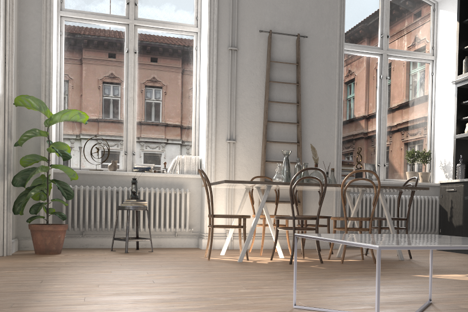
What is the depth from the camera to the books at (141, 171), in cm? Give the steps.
Edge pixels: (132, 170), (153, 171)
Real size across the view ~ 25.7 cm
Size in pixels = sqrt((153 - 132)**2 + (171 - 170)**2) = 21 px
Focal length ~ 510 px
Depth = focal length * real size / size in pixels = 510 * 25.7 / 21 = 624.1 cm
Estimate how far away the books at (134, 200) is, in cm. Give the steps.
Edge pixels: (123, 201), (146, 201)
Real size across the view ~ 26.5 cm
Size in pixels = 146 - 123 = 23 px
Depth = focal length * real size / size in pixels = 510 * 26.5 / 23 = 587.6 cm
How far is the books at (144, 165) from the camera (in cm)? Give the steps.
Edge pixels: (134, 165), (155, 165)
Real size across the view ~ 27.2 cm
Size in pixels = 155 - 134 = 21 px
Depth = focal length * real size / size in pixels = 510 * 27.2 / 21 = 660.6 cm
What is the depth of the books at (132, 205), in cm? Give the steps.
Edge pixels: (120, 204), (147, 204)
Real size across the view ~ 32.1 cm
Size in pixels = 147 - 120 = 27 px
Depth = focal length * real size / size in pixels = 510 * 32.1 / 27 = 606.3 cm
